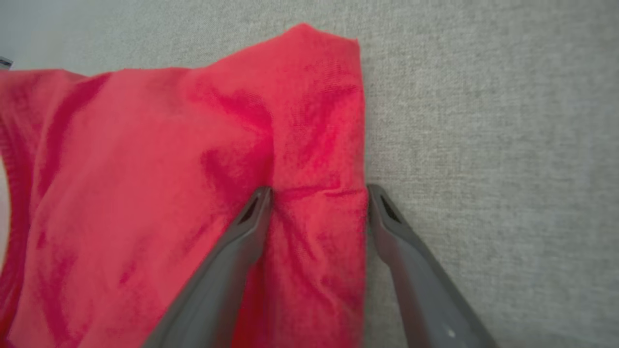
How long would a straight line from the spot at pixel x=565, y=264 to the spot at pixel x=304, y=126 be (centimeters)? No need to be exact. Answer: 10 centimeters
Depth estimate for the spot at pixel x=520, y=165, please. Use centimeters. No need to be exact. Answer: 8 centimeters
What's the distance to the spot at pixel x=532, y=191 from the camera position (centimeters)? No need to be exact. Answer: 8 centimeters
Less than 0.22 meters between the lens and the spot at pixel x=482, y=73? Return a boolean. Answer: True
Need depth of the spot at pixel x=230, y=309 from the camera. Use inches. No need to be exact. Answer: 3 inches
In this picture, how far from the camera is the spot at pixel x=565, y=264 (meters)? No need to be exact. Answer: 0.07 meters
